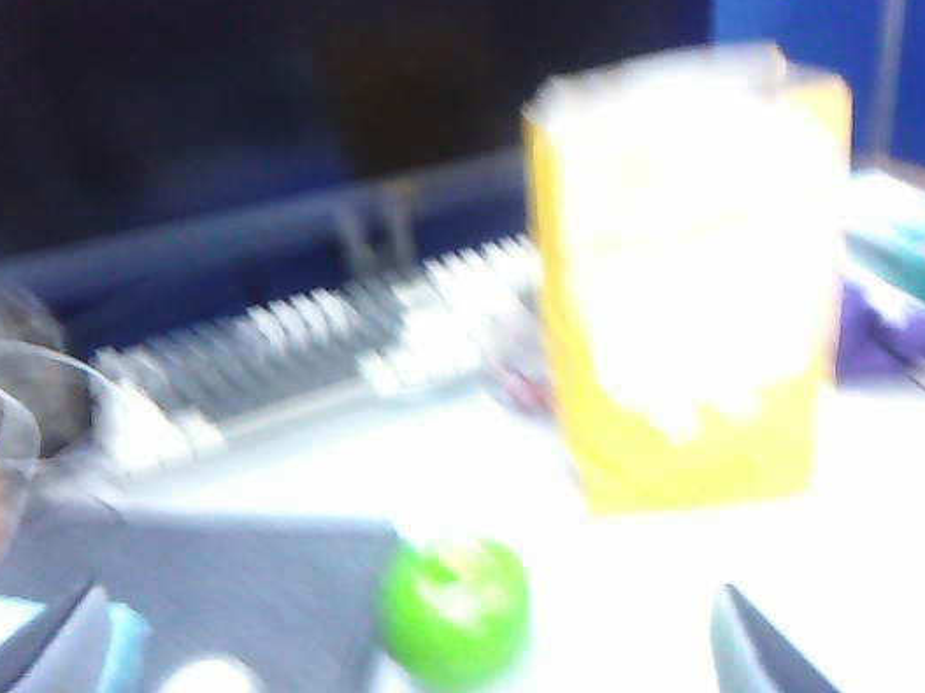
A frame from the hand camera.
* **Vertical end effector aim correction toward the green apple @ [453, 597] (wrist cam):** Down
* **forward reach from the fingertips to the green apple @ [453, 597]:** 20 centimeters
